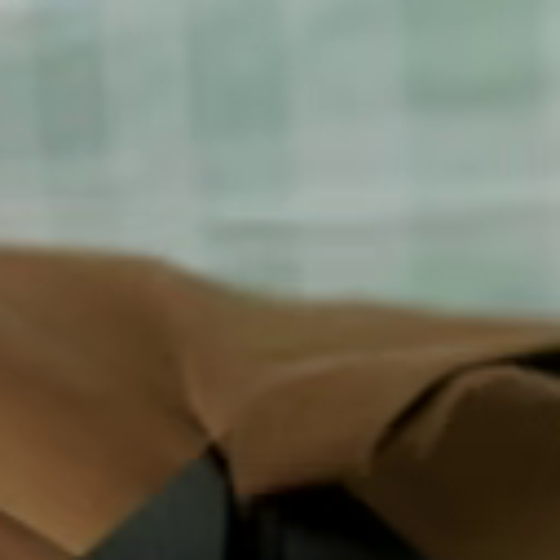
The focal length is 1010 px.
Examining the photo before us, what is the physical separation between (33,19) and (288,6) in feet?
0.385

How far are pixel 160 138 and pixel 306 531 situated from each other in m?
0.204

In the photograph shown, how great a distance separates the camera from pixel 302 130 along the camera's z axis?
0.294 meters

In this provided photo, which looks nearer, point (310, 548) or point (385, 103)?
point (310, 548)

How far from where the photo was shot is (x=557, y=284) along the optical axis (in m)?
0.253

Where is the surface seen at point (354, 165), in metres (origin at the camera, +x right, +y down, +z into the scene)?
(0.021, -0.032, 0.285)

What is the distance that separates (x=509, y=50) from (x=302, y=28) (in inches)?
2.55

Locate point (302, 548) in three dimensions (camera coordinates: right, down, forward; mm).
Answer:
(3, 38, 145)

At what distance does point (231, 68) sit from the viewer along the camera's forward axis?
30.7cm

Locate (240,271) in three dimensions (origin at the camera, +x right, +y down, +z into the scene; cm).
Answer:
(-1.3, -0.3, 31.9)

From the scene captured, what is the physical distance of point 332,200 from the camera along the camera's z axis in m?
0.292

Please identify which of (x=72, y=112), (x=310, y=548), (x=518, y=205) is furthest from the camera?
(x=72, y=112)

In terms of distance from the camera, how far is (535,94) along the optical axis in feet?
0.810

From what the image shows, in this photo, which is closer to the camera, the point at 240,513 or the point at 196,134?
the point at 240,513

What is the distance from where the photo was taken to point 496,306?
265 millimetres

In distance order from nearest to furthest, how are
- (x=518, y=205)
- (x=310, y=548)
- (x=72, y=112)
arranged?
(x=310, y=548), (x=518, y=205), (x=72, y=112)

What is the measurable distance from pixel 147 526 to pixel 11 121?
263 mm

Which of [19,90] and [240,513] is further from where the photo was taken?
[19,90]

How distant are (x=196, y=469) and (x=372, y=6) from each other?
15.0 cm

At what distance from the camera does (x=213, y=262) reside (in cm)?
32.5

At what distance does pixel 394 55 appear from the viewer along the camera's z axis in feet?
0.888

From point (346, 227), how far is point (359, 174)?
16 mm

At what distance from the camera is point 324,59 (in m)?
0.285
